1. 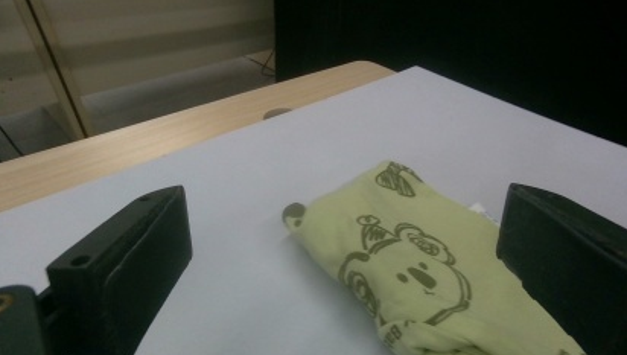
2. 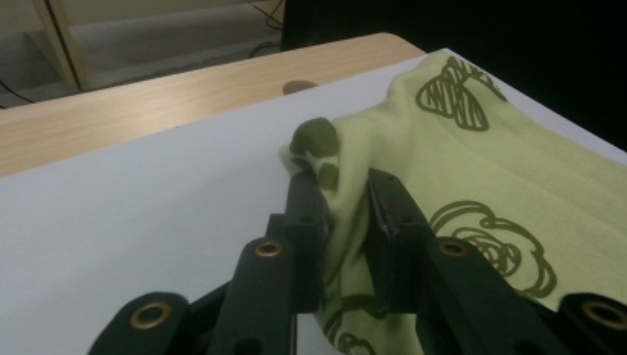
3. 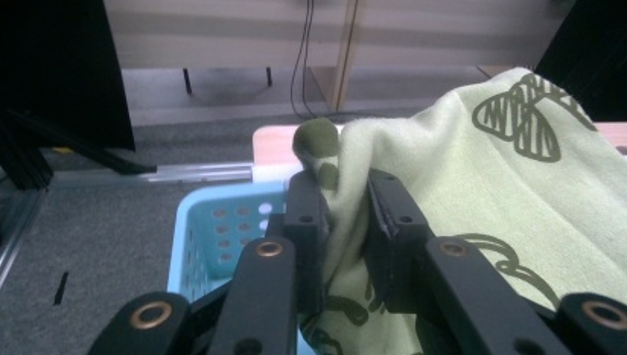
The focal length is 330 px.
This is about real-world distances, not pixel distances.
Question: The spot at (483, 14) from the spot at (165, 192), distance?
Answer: 1.490 m.

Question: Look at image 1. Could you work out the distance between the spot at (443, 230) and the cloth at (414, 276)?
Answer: 0.061 m.

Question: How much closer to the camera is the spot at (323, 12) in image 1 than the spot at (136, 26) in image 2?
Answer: 0.304 m.

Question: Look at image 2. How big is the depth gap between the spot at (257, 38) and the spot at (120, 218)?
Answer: 1.535 m.

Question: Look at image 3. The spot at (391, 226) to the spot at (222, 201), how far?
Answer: 0.152 m.

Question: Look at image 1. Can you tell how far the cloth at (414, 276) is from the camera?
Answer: 0.175 m.

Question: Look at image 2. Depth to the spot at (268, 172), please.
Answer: 0.244 m.

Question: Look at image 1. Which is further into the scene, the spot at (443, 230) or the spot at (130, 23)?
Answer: The spot at (130, 23).

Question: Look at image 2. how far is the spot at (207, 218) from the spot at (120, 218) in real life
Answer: 0.050 m.

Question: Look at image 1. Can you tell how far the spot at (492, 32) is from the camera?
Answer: 0.824 m.

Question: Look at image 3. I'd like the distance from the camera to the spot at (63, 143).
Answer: 1.015 m.

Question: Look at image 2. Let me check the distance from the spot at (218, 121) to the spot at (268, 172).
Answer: 0.069 m.

